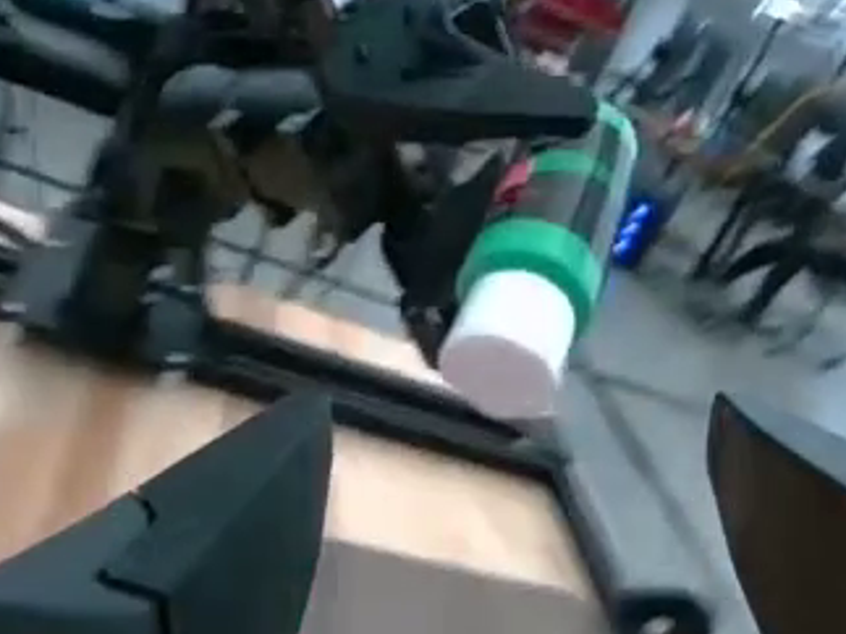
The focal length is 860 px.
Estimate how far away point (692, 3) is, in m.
5.202
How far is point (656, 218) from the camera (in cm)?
525.0
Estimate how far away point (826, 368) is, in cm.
516.0
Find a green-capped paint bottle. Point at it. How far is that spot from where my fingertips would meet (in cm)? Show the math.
Where the fingertips would meet: at (525, 423), depth ≈ 10.9 cm
Green-capped paint bottle: at (533, 273), depth ≈ 19.5 cm
Ahead = object depth - fingertip depth = 19.5 - 10.9 = 8.6 cm
Right of the fingertips ≈ 1.0 cm
Down from the fingertips ≈ -2.0 cm
Total distance = √(ahead² + right² + down²) = √(8.6² + 1.0² + (-2.0)²) = 8.9 cm
